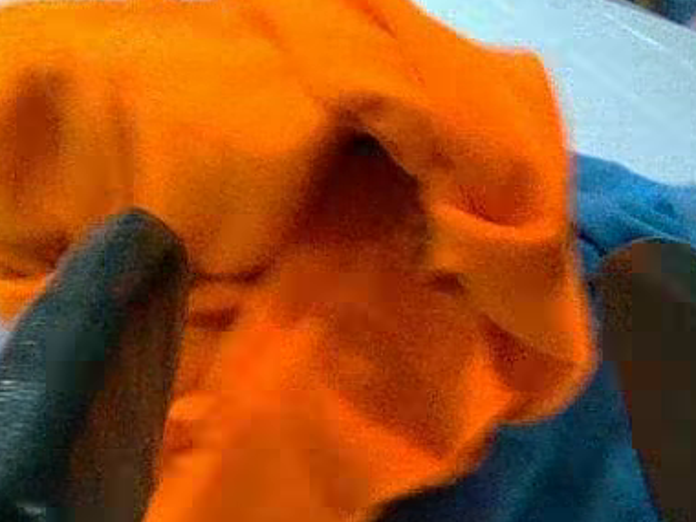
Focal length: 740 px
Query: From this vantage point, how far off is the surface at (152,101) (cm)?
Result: 14.9 centimeters
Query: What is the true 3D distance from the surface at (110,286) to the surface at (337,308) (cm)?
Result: 7.2 centimeters
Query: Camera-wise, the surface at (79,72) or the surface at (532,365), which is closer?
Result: the surface at (532,365)
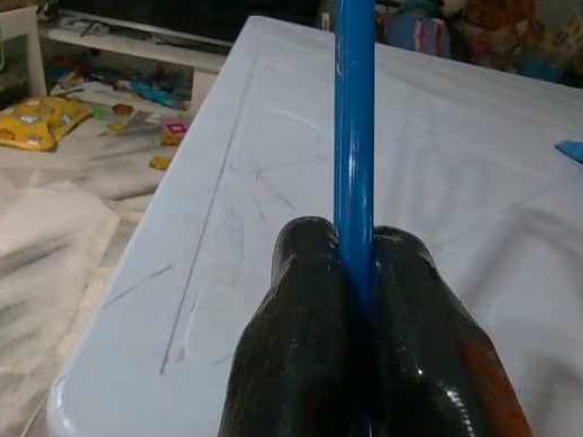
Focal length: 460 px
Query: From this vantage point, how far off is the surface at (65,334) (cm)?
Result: 107.8 centimeters
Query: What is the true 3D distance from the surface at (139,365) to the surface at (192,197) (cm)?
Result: 10.3 centimeters
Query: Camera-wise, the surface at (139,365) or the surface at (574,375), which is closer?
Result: the surface at (139,365)
